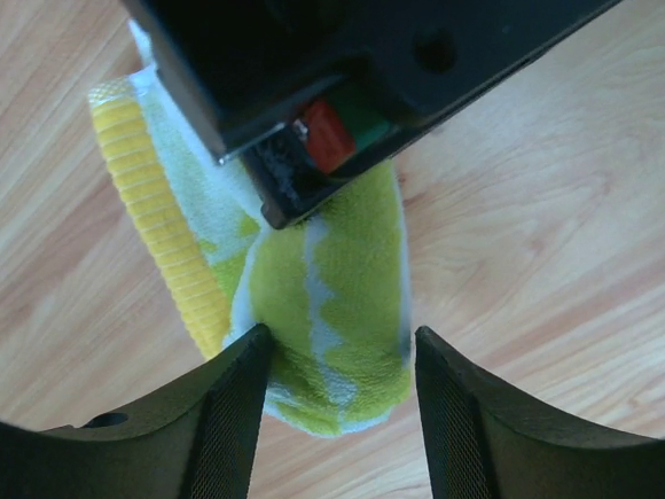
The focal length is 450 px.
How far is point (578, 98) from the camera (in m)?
0.135
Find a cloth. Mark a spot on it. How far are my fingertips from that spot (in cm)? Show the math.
Where the fingertips would meet: at (341, 340), depth ≈ 14.9 cm
Cloth: at (326, 280), depth ≈ 13.2 cm
Ahead = object depth - fingertip depth = 13.2 - 14.9 = -1.7 cm
Right of the fingertips ≈ -0.4 cm
Down from the fingertips ≈ -2.0 cm
Distance = √(ahead² + right² + down²) = √((-1.7)² + (-0.4)² + (-2.0)²) = 2.7 cm
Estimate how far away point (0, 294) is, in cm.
17.5
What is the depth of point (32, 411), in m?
0.201
